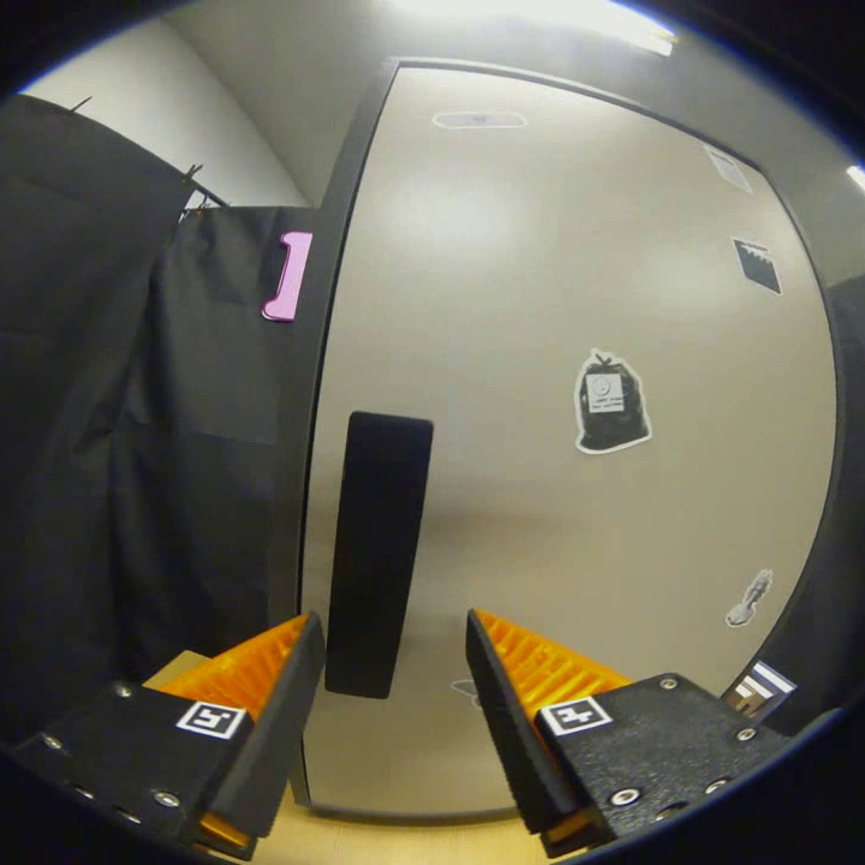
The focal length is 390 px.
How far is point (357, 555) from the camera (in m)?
0.150
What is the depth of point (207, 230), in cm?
104.2
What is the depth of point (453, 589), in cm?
17.4
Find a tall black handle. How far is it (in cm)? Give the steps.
Location: (387, 454)
Opposite edges: (335, 550), (414, 560)
Apparent size = √((414 − 335)² + (560 − 550)²) = 80 px
Physical size ≈ 3.1 cm
Distance = focal length × physical size / apparent size = 390 × 3.1 / 80 = 15.1 cm
